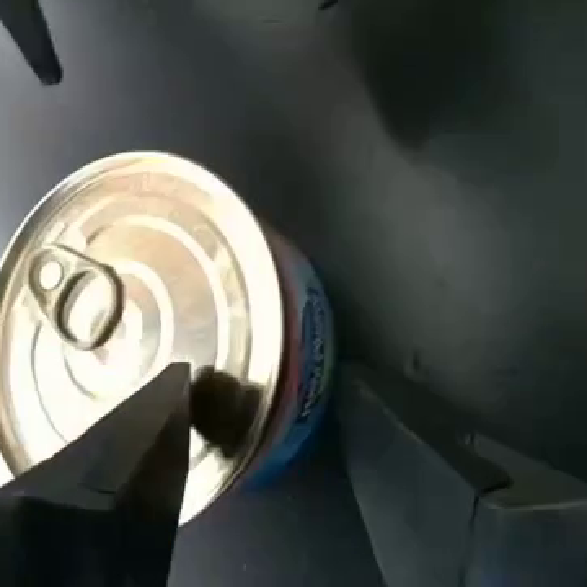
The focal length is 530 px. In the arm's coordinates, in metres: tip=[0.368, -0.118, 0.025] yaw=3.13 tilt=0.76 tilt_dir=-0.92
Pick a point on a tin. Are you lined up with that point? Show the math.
Tin: pixel (147, 328)
Going straight down, the gripper lands at: (272, 391)
Error right in the picture ≈ -0.020 m
Error up in the picture ≈ 0.012 m
Picture right, in the arm's axes = (cos(yaw), sin(yaw)) = (cos(3.13), sin(3.13)) = (-1.000, 0.012)
Picture up, in the arm's axes = (-sin(yaw), cos(yaw)) = (-0.012, -1.000)
Move = error right * picture right + error up * picture up = -0.020 * (-1.000, 0.012) + 0.012 * (-0.012, -1.000) = (0.020, -0.012) m
Target = tip + move = (0.368, -0.118) + (0.020, -0.012) = (0.388, -0.130) m
Distance to move = sqrt(0.020^2 + (-0.012)^2) = 0.023 m
Lined up (within 0.02 m)? 0.023 >= 0.02, so no
